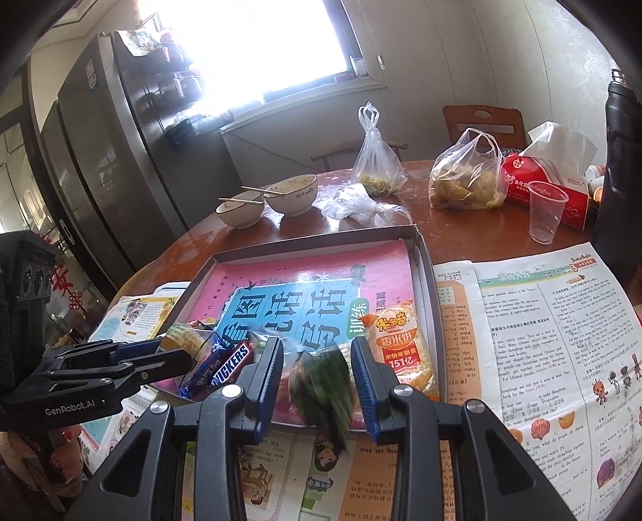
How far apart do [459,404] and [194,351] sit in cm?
20.3

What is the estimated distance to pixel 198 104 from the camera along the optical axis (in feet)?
2.740

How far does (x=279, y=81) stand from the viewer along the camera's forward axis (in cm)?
100.9

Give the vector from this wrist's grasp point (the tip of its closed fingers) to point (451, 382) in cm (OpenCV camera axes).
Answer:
(10.5, 4.5, 3.5)

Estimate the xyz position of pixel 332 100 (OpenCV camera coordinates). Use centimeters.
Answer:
(6.8, -90.4, 99.4)

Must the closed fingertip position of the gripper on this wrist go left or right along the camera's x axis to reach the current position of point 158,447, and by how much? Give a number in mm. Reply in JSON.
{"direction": "left", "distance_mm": 46}

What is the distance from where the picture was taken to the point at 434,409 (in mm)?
67

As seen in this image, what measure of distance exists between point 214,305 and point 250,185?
3.995 feet

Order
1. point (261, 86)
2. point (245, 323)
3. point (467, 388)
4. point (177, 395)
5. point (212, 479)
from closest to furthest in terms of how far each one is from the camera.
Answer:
point (212, 479)
point (467, 388)
point (177, 395)
point (245, 323)
point (261, 86)

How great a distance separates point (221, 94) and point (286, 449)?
1503 millimetres

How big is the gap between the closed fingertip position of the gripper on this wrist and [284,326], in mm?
126

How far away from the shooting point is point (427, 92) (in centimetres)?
86.5

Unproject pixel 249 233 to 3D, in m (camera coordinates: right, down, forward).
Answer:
(-0.143, -0.098, 0.492)

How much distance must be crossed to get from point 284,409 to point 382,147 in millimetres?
445

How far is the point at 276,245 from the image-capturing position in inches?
13.16

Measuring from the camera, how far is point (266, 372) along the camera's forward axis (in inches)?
3.58

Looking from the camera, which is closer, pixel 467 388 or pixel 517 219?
pixel 467 388

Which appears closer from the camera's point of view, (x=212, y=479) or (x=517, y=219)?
(x=212, y=479)

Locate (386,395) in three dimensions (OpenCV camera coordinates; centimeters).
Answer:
(2.4, 4.0, 7.7)

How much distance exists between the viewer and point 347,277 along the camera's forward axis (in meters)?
0.279

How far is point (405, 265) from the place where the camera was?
0.256 metres

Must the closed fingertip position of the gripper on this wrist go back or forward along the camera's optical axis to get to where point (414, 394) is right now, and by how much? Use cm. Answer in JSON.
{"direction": "back", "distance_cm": 5.3}

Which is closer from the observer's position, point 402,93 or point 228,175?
point 402,93

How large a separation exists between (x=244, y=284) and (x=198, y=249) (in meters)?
0.266

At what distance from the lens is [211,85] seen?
867mm

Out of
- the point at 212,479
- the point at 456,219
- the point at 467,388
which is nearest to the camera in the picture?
the point at 212,479

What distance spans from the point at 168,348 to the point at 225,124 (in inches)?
46.92
